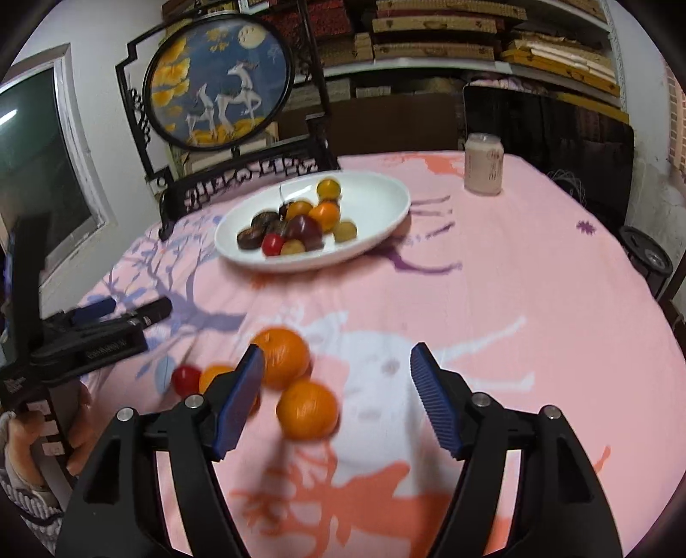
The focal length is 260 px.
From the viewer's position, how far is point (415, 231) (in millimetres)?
296

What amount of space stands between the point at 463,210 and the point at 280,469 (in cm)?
34.9

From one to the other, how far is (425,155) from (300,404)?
0.59m

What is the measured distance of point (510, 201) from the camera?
0.33 metres

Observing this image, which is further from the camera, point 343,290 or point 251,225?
point 251,225

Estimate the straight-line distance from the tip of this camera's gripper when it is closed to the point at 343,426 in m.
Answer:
0.06

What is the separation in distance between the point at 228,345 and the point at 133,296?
0.764ft

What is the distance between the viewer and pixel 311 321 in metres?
0.22

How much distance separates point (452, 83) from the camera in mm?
861

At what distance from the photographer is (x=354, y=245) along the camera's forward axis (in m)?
0.24

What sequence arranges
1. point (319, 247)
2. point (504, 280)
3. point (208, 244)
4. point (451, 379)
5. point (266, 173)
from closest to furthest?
point (451, 379), point (504, 280), point (319, 247), point (208, 244), point (266, 173)

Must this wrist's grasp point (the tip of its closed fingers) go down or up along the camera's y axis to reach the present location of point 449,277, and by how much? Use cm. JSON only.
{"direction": "up", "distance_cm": 3.9}

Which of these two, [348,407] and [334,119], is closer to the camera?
[348,407]

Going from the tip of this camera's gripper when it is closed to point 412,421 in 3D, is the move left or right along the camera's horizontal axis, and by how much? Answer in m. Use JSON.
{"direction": "right", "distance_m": 0.043}

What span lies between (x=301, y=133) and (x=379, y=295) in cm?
113.7

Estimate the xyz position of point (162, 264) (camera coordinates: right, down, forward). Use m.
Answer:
(-0.290, -0.025, 0.362)

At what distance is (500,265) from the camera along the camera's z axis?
0.23 meters

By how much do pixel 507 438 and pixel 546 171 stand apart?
1.29 meters

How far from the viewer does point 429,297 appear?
0.22 meters

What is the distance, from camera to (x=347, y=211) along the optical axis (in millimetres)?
361

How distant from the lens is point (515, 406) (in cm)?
12.7

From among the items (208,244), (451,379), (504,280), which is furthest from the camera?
(208,244)

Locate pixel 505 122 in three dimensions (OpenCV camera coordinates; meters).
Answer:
(0.672, -0.637, 0.773)

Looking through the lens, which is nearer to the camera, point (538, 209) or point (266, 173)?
point (538, 209)

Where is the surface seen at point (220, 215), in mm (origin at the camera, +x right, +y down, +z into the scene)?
(-223, -121, 449)

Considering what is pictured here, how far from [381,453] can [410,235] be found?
232 millimetres

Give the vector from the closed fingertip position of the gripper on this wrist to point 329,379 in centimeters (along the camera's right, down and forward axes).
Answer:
(-0.8, 3.3, 4.6)
